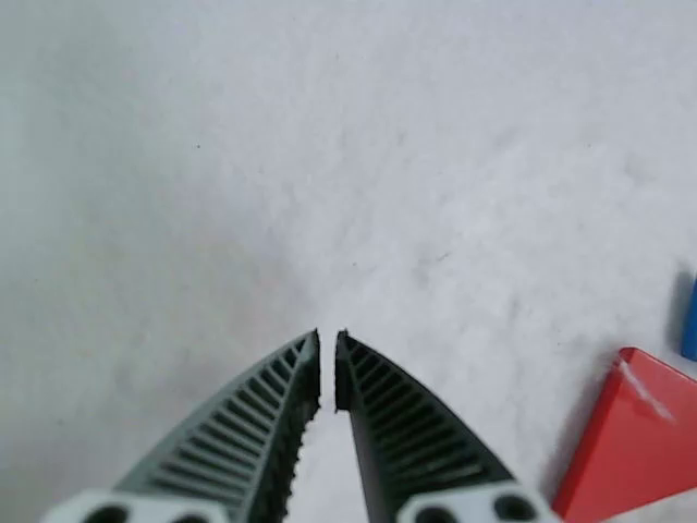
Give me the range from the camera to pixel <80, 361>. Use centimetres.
15.9 cm
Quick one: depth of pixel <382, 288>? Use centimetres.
16.8 cm
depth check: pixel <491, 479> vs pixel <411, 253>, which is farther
pixel <411, 253>
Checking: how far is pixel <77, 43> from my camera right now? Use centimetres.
18.0 cm
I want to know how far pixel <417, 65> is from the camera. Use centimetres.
18.4 cm
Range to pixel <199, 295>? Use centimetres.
16.5 cm
